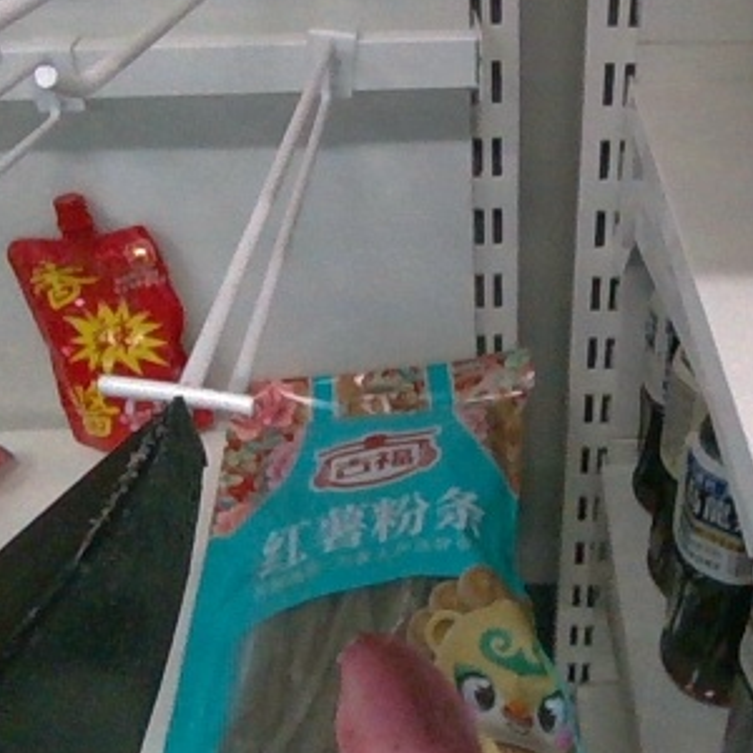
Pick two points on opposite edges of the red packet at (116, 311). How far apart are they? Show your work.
True size ~ 8.7 cm
Endpoints: (43, 337), (176, 290)
Apparent size = sqrt((176 - 43)**2 + (337 - 290)**2) = 141 px
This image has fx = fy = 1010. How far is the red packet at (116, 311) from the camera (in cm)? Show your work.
Depth = focal length * true size / apparent size = 1010 * 8.7 / 141 = 62.3 cm
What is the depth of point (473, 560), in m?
0.516
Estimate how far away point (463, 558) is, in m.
0.517
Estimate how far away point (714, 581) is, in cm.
51.5
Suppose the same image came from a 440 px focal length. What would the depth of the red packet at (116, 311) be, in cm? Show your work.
Depth = focal length * true size / apparent size = 440 * 8.7 / 141 = 27.1 cm
